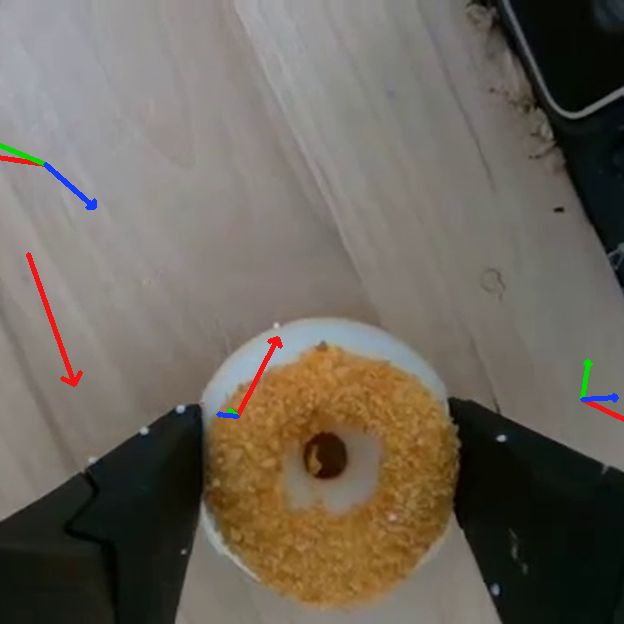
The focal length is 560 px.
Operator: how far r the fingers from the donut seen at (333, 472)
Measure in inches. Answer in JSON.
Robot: {"result_in": 0.8}
